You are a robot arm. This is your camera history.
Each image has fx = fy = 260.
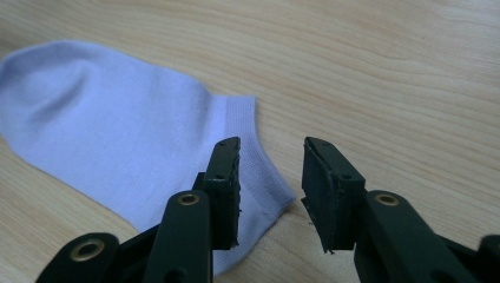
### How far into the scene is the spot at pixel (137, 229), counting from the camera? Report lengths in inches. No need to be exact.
4 inches

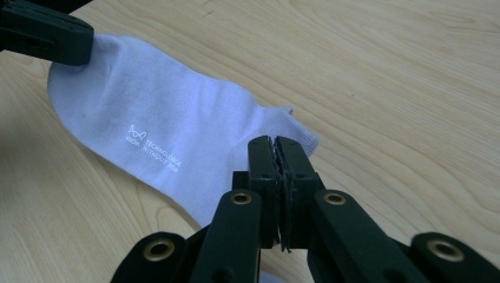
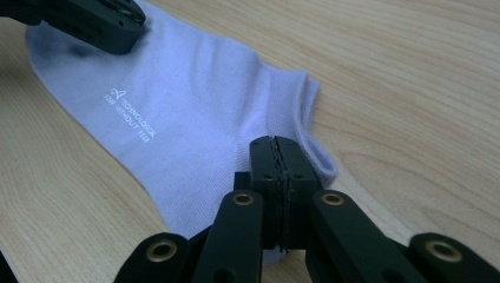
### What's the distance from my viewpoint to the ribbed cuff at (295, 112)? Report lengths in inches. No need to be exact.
4 inches

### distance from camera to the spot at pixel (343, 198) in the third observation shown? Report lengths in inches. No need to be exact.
3 inches

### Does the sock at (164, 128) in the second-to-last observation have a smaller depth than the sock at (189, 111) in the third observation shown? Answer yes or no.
no

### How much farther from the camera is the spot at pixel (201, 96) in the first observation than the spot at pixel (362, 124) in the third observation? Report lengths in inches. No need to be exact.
1 inch

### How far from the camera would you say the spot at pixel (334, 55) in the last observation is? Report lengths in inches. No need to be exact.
6 inches

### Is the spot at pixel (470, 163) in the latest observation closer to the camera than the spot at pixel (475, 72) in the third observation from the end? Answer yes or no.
yes

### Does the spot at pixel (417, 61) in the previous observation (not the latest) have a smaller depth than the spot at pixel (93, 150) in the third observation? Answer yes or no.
no

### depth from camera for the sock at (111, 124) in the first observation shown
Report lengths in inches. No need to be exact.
6 inches

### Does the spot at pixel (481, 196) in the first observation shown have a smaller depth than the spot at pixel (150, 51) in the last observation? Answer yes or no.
yes

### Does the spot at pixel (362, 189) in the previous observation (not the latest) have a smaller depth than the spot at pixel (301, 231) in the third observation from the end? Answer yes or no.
no

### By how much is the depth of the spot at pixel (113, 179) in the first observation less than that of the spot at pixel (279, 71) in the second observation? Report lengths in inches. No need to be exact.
3 inches

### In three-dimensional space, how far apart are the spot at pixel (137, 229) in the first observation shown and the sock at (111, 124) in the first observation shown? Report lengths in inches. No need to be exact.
3 inches

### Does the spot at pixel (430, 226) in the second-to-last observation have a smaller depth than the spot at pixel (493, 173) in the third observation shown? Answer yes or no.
no

